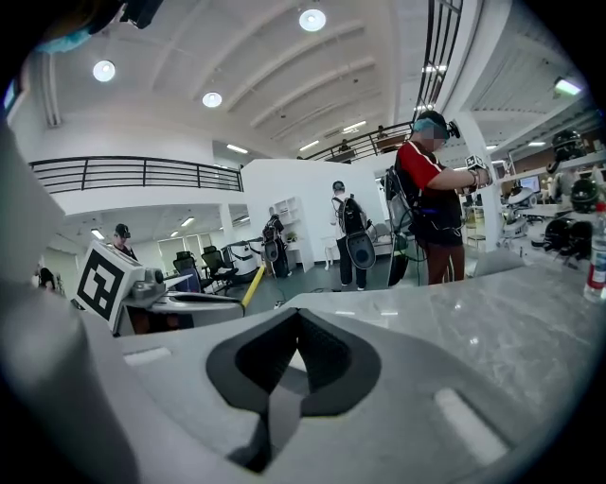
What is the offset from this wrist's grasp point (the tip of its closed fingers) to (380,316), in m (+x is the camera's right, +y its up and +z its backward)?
(0.240, -0.173, -0.255)

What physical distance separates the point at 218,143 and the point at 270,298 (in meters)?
5.594

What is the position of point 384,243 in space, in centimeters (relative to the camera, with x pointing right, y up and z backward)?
(164.9, -7.1, -258.7)

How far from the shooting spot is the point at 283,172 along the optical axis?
12.237ft

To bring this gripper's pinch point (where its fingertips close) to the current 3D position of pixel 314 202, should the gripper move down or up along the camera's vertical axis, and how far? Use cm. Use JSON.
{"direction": "up", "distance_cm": 96.2}

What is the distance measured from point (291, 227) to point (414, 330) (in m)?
3.526

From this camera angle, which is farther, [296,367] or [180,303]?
[296,367]

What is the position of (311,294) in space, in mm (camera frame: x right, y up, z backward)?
(45, -249, -626)

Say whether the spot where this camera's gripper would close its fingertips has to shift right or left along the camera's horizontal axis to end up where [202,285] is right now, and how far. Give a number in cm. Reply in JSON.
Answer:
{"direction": "left", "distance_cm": 193.9}

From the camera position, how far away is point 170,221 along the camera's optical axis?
3.919m

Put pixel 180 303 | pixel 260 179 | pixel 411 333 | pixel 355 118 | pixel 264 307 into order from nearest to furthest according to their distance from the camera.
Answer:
pixel 180 303 → pixel 411 333 → pixel 264 307 → pixel 260 179 → pixel 355 118

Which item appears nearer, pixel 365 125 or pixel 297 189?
pixel 297 189

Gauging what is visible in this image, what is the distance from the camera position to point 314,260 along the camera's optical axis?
3570 millimetres

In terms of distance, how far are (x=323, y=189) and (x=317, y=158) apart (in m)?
2.500

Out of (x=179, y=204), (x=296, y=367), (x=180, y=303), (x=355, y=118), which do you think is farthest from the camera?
(x=355, y=118)

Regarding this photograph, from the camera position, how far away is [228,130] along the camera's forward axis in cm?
432.1

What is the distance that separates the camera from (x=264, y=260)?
3.779 meters

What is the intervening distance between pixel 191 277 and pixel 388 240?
11.531 ft

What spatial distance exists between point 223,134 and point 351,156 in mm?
4640

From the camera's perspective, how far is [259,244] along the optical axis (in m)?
3.935

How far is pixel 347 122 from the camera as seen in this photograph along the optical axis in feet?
17.213

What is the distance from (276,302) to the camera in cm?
212.7

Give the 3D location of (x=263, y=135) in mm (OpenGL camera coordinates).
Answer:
(-1715, 4778, -5590)

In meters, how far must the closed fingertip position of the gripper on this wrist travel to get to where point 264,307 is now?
2.213

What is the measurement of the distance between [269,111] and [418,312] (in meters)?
6.809

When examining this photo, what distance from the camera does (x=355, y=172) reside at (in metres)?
2.930

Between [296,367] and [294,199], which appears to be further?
[294,199]
